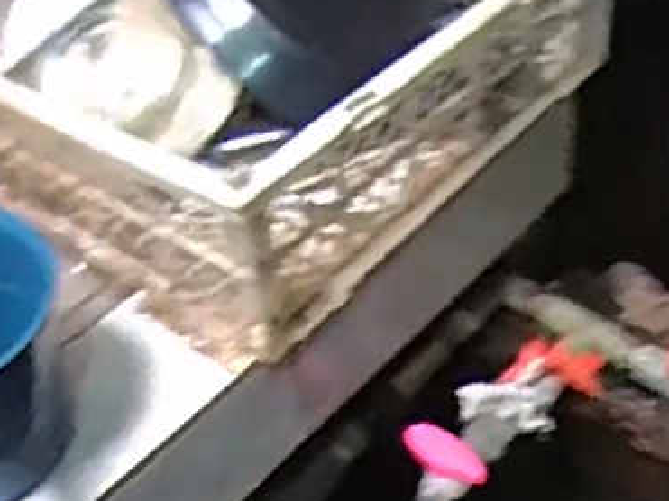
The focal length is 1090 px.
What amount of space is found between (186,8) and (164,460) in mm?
322

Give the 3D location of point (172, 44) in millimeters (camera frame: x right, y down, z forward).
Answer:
(-117, -148, 771)

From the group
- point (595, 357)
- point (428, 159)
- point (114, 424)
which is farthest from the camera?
point (595, 357)

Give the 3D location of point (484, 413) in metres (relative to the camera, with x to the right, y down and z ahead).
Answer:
(0.111, 0.121, 0.821)

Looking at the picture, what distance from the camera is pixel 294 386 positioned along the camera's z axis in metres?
0.720

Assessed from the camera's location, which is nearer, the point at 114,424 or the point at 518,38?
the point at 114,424

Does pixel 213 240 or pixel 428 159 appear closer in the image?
pixel 213 240

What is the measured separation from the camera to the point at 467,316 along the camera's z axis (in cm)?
90.5

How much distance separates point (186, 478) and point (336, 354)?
5.27 inches

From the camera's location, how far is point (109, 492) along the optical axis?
2.054 ft

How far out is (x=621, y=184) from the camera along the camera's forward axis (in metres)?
2.034

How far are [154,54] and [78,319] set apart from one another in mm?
199

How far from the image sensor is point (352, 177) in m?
0.686

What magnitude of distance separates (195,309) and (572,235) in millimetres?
1427

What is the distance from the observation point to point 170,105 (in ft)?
2.522

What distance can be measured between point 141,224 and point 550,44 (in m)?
0.343

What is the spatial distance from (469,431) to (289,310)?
209 mm

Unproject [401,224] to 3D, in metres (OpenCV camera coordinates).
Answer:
(0.046, -0.018, 0.746)

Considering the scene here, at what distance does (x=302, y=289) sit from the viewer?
0.692 metres

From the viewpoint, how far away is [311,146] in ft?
2.018

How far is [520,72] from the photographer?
0.811 meters

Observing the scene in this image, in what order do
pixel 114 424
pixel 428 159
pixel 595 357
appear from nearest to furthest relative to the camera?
pixel 114 424 < pixel 428 159 < pixel 595 357

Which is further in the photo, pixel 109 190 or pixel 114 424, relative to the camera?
pixel 109 190
